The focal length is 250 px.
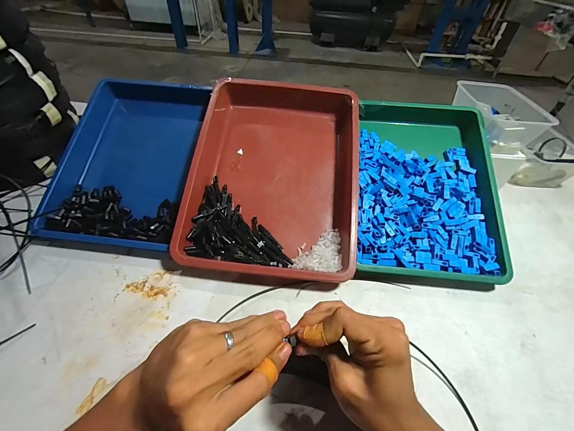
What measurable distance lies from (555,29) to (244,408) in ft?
2.746

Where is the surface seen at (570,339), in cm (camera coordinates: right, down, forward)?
(38.1, 16.5, 33.8)

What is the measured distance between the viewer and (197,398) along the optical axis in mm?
155

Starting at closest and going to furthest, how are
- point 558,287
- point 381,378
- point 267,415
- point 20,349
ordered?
point 381,378, point 267,415, point 20,349, point 558,287

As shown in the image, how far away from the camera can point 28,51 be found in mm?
426

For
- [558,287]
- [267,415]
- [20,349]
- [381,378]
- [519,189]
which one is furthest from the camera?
[519,189]

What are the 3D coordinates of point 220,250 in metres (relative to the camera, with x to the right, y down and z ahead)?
(-0.102, 0.053, 0.381)

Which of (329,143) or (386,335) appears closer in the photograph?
(386,335)

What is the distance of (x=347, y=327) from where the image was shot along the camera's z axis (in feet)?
0.651

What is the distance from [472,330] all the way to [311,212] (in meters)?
0.281

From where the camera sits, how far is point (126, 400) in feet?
0.624

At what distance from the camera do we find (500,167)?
51.5cm

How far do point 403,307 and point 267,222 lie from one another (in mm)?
243

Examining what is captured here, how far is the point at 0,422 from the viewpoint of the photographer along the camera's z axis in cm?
25.2

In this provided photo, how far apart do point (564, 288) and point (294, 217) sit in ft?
1.426

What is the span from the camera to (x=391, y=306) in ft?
1.185

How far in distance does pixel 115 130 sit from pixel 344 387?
595 millimetres

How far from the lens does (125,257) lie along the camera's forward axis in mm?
397

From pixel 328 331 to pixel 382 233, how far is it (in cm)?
23.5

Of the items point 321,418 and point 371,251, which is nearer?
point 321,418

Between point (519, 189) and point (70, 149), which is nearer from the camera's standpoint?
point (70, 149)

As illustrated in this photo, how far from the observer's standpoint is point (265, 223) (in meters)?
0.422

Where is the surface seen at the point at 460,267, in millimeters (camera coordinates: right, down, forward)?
(260, 78, 378)
